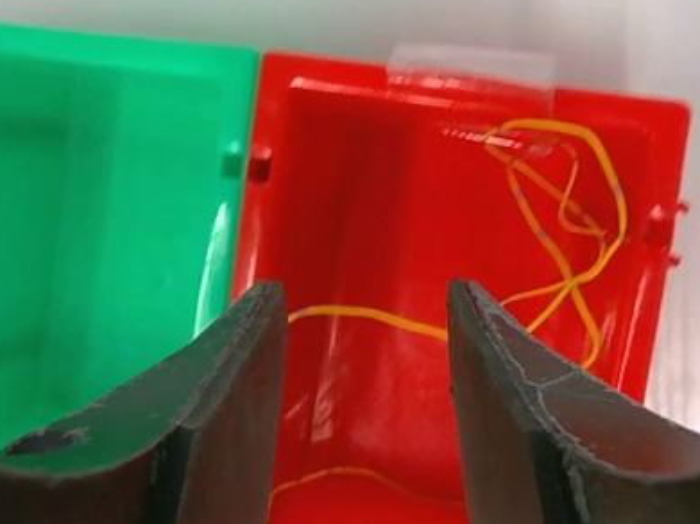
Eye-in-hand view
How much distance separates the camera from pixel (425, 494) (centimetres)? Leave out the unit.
30.0
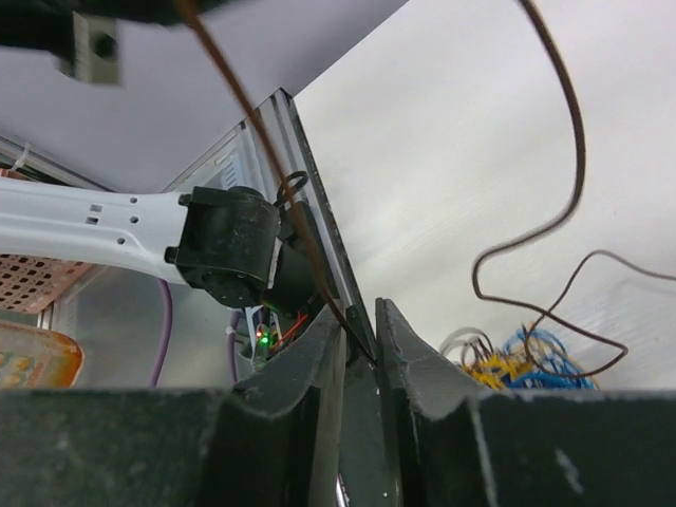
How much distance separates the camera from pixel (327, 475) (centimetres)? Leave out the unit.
8.8
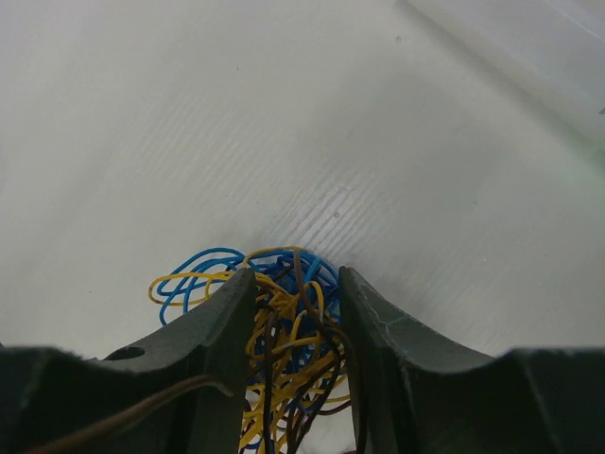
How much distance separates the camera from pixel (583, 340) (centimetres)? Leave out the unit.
15.9
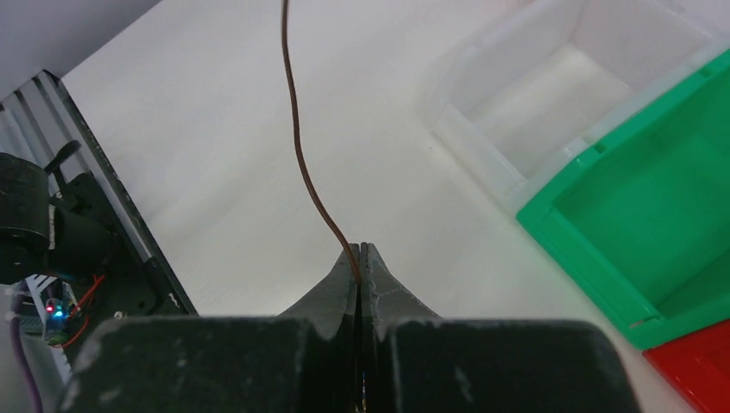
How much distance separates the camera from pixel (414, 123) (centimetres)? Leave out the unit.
37.0
